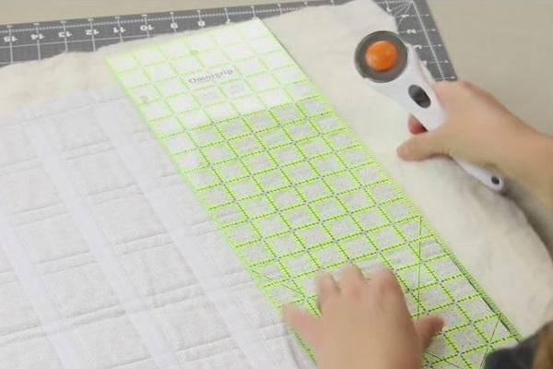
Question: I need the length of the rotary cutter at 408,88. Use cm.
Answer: 18.0 centimeters.

